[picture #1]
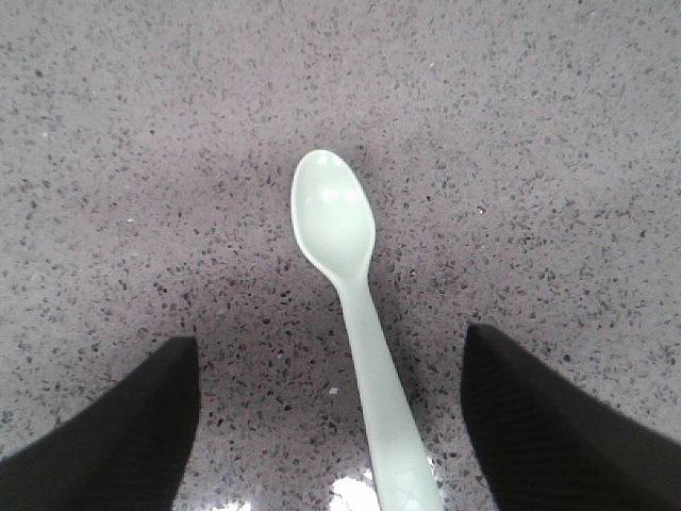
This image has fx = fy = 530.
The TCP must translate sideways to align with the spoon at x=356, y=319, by 1.4 cm right.
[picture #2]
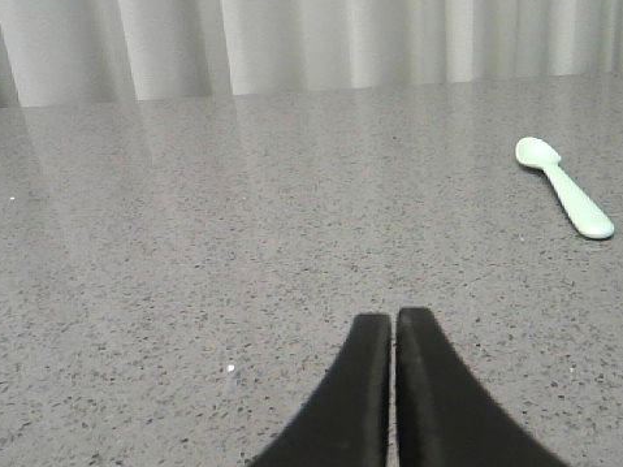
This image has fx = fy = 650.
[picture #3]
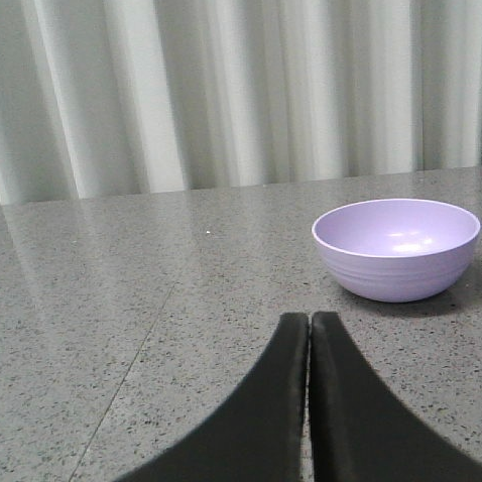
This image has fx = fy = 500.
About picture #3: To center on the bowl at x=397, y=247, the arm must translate right.
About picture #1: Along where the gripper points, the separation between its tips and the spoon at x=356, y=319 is 9.0 cm.
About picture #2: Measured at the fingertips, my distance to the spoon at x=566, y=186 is 35.3 cm.
